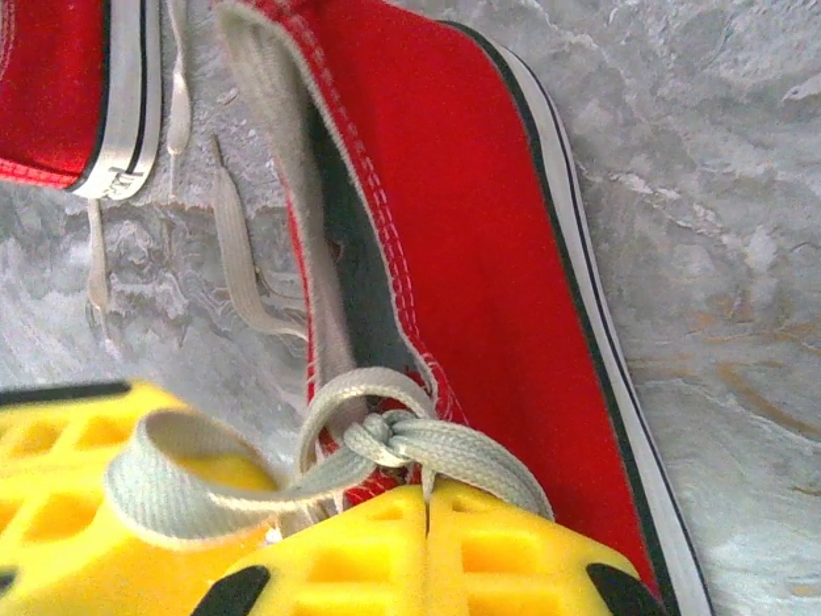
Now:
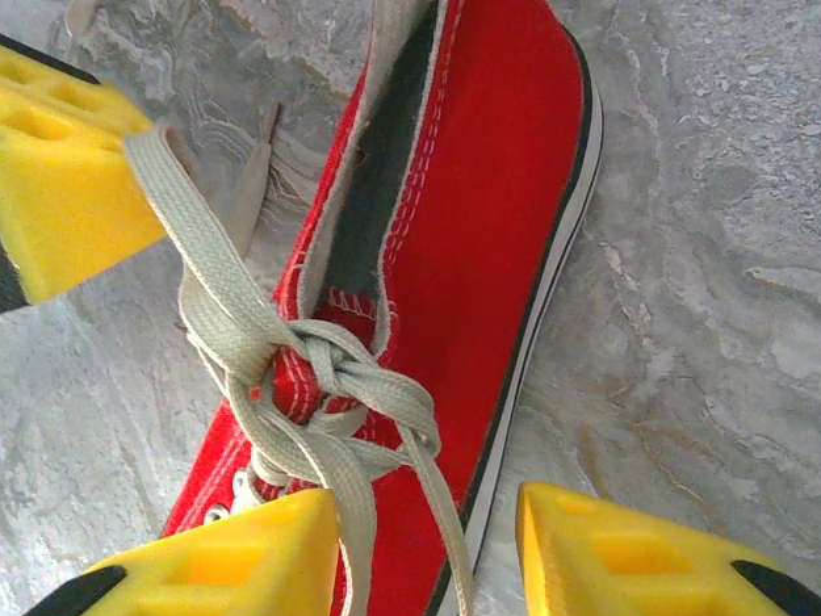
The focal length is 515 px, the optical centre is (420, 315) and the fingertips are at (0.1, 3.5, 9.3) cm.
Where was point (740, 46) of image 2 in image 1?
out of view
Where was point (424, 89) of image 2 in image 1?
[341, 153]
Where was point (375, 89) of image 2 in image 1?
[299, 180]
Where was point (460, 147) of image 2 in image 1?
[407, 180]
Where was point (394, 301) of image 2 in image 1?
[428, 352]
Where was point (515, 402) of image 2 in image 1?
[628, 384]
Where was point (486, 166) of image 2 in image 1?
[442, 178]
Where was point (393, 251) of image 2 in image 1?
[407, 309]
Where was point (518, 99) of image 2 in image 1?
[432, 102]
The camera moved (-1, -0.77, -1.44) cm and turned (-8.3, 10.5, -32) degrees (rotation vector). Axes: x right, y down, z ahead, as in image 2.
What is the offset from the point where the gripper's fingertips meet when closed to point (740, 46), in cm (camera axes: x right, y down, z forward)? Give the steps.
Same point in image 1: out of view, so can't triangulate
Depth ~ 14.0 cm
Right of the camera = (x - centre x) * depth / focal length = (740 - 420) * 14.0 / 515 = 8.7 cm
Down from the camera = (y - centre y) * depth / focal length = (46 - 315) * 14.0 / 515 = -7.3 cm
From the fingertips = (right, down, depth) - fingertips = (8.7, -7.3, 14.0) - (0.1, 3.5, 9.3) = (8.6, -10.8, 4.7) cm
Would the fingertips close on that exact spot? no
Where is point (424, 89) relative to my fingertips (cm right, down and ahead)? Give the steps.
Same point in image 1: (341, 153)
Lens distortion: small
With the camera's turn undone = (341, 153) rotated by (8.3, -10.5, 32) degrees = (368, 17)
Disparity in y = 17 - 89 = -72 px
Pixels from centre = 17 - 315 = -298 px
Depth = (focal length * move down - pixels from centre * move ahead) / disparity = (515 * (-0.77) - (-298) * (-1.44)) / (-72) = (-396.55 - 429.12) / (-72) = -825.67 / (-72) = 11.5 cm
Right of the camera = (x - centre x) * depth / focal length = (424 - 420) * 11.5 / 515 = 0.1 cm
Down from the camera = (y - centre y) * depth / focal length = (89 - 315) * 11.5 / 515 = -5.0 cm
From the fingertips = (right, down, depth) - fingertips = (0.1, -5.0, 11.5) - (0.1, 3.5, 9.3) = (0.0, -8.5, 2.2) cm
Would the fingertips close on that exact spot? no
